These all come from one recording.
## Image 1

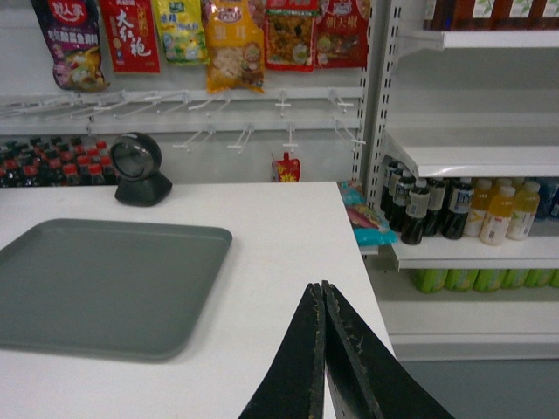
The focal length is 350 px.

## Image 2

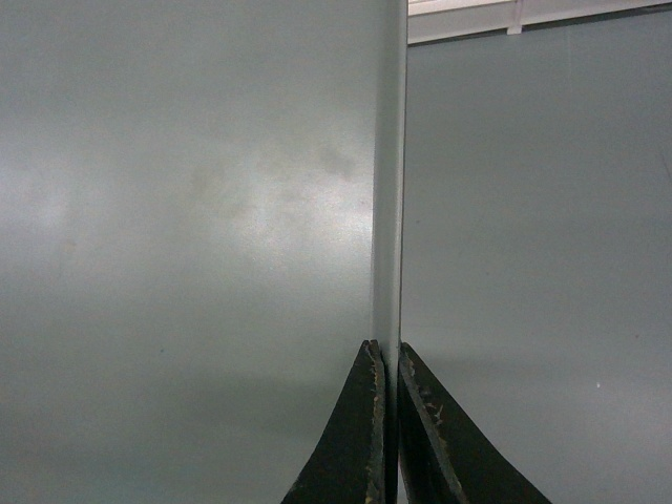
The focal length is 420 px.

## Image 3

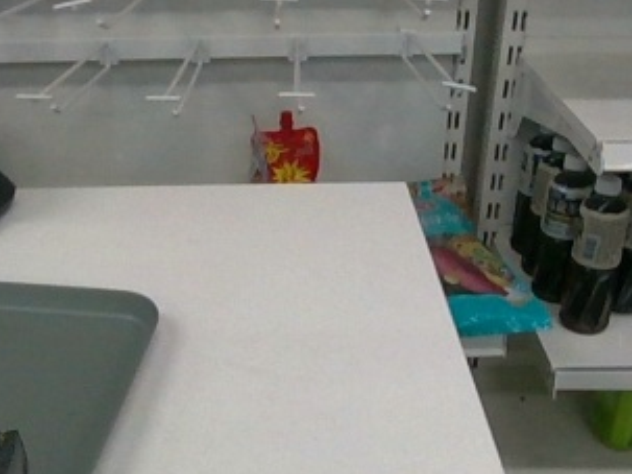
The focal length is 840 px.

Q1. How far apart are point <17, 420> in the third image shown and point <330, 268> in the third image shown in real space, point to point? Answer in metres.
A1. 0.259 m

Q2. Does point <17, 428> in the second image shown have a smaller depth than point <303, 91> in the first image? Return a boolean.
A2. true

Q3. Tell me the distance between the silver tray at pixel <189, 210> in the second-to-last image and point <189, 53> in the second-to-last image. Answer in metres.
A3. 0.054 m

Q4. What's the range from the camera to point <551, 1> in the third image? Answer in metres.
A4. 1.135 m

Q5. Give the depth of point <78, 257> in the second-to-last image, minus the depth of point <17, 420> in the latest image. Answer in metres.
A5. -0.339 m

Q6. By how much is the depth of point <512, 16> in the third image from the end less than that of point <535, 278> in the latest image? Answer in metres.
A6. 0.315 m

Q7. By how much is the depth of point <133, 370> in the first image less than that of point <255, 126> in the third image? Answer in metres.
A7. 0.825 m

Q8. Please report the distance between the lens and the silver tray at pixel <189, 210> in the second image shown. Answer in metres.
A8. 0.125 m

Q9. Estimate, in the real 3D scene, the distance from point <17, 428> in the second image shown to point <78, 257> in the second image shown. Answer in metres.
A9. 0.056 m

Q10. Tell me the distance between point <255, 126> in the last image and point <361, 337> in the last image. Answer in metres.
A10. 0.682 m

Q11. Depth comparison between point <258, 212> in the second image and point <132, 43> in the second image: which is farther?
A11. point <132, 43> in the second image

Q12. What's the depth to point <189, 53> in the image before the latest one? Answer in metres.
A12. 0.135 m

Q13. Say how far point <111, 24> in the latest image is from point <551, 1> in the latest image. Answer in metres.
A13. 0.587 m

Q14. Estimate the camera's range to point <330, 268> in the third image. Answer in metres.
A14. 0.634 m

